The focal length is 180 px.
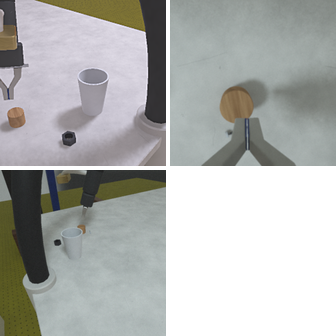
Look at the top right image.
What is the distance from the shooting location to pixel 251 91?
8.20 inches

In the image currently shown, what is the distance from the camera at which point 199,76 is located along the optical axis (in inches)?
7.82

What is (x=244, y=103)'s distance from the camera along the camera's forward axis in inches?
7.05

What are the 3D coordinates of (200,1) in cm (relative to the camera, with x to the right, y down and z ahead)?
(-5.7, -9.0, 18.9)

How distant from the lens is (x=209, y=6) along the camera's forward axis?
19.1 cm

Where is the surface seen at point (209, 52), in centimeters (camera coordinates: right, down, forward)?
(-5.0, -3.5, 19.7)

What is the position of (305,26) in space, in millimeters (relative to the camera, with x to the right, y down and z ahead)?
(61, -67, 206)

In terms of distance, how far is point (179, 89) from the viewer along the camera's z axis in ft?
0.649

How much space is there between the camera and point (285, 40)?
20.5 centimetres

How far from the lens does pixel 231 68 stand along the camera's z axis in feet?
0.663

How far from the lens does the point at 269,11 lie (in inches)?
7.83

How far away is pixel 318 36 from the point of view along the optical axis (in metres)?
0.210
